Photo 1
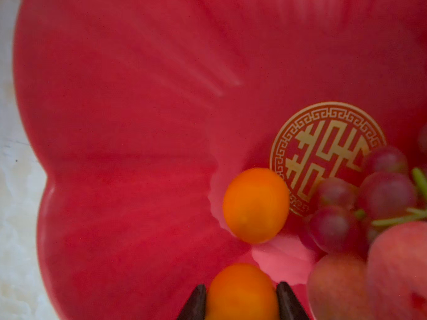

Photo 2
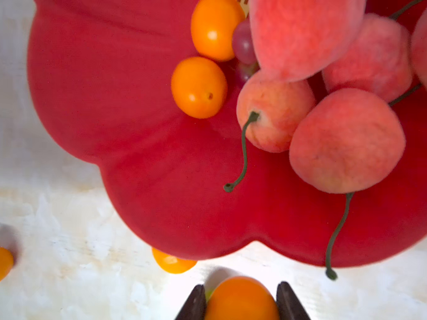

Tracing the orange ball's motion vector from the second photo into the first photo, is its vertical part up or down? down
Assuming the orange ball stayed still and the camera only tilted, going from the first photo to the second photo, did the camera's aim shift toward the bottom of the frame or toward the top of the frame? toward the bottom of the frame
